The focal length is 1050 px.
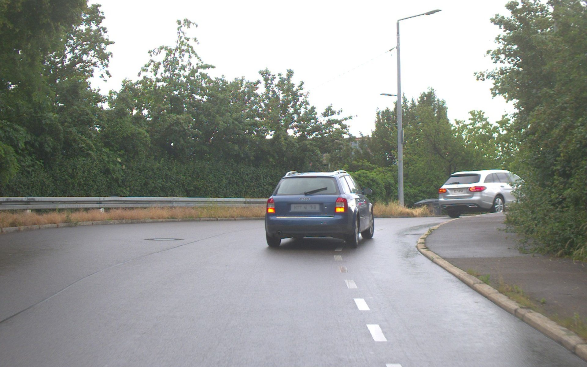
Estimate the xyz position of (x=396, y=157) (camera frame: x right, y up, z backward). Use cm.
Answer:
(539, 116, -5354)

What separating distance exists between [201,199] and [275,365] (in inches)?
1052

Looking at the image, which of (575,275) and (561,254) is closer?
(575,275)

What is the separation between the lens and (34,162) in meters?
31.7

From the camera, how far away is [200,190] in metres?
38.6

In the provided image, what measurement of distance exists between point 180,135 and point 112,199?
8.16 metres

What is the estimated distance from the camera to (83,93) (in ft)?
112

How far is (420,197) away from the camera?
47.1 m

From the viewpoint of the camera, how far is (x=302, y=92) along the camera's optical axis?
43.9 m

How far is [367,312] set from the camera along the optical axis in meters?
11.0

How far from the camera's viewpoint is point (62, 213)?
2680 cm

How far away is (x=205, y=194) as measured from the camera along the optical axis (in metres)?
38.6

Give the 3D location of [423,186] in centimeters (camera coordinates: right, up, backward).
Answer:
(598, -32, -4763)

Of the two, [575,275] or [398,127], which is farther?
[398,127]

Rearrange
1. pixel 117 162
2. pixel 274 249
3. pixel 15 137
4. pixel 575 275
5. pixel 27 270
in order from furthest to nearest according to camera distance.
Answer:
pixel 117 162 → pixel 15 137 → pixel 274 249 → pixel 27 270 → pixel 575 275

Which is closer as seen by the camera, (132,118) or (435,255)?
(435,255)

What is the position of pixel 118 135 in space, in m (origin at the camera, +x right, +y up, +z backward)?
(-5.89, 1.50, -35.65)

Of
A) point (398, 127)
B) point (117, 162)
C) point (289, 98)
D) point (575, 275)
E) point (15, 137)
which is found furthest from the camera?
point (398, 127)

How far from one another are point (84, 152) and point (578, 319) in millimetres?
27219

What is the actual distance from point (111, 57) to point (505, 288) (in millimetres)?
28881

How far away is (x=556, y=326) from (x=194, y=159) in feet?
98.9

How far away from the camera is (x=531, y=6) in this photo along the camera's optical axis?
20.2 meters

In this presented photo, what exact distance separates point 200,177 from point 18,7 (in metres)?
16.4
